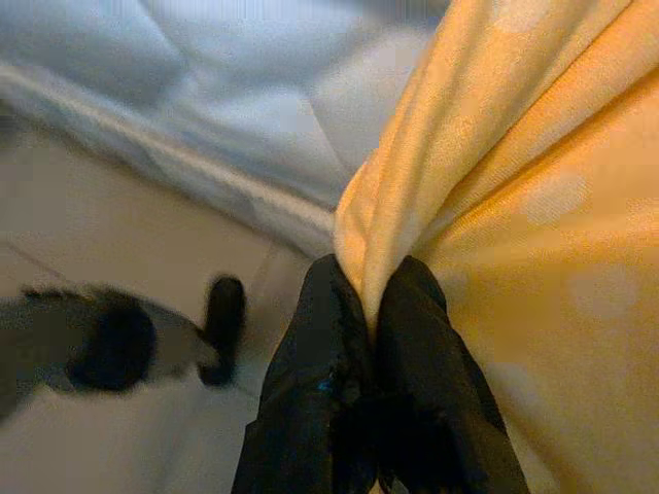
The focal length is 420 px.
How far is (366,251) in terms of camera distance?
0.074 meters

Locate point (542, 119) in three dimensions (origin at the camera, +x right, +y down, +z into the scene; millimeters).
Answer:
(39, -23, 76)

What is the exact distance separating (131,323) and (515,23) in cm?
42.4

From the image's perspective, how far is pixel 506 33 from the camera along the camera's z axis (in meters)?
0.068

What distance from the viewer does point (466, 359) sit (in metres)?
0.066

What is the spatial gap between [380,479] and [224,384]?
0.657 meters

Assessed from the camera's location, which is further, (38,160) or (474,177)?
(38,160)

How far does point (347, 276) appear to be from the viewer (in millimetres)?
75

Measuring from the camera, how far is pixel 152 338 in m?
0.422

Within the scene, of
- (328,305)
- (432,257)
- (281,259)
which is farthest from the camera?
(281,259)

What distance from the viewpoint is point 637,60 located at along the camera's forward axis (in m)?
0.071

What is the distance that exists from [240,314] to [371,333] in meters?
0.605

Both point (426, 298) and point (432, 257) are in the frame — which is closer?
point (426, 298)

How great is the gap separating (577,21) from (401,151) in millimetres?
36

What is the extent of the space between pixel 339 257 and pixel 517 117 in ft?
0.134

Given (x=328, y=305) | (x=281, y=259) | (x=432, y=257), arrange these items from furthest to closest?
1. (x=281, y=259)
2. (x=432, y=257)
3. (x=328, y=305)

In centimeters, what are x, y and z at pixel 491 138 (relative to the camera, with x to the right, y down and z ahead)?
(2.9, -1.9, 7.3)

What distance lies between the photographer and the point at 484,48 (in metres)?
0.069

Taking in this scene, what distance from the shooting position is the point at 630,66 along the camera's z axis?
72 millimetres

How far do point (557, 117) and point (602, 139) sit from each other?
13 mm

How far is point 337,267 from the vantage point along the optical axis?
3.04 inches

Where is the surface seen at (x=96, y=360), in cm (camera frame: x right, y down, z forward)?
(-20.9, 10.4, 37.3)

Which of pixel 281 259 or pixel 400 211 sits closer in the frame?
pixel 400 211
